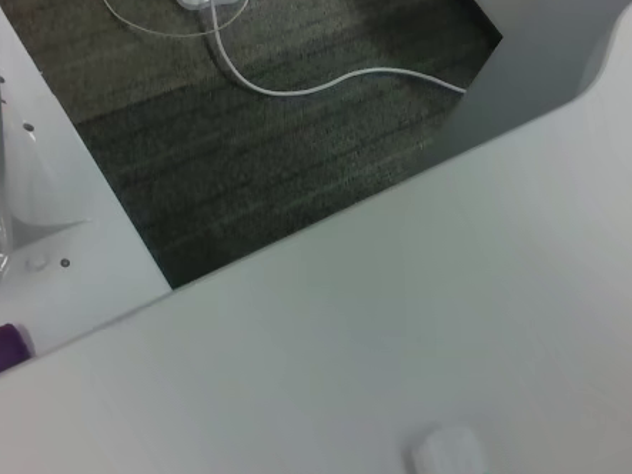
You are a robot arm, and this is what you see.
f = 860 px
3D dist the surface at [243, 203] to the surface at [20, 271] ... 41.3 centimeters
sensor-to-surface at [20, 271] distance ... 73.8 centimeters
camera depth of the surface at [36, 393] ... 19.3 centimeters
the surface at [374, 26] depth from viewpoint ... 130.5 centimeters
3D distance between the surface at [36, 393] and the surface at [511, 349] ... 11.9 centimeters
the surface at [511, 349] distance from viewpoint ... 23.0 centimeters
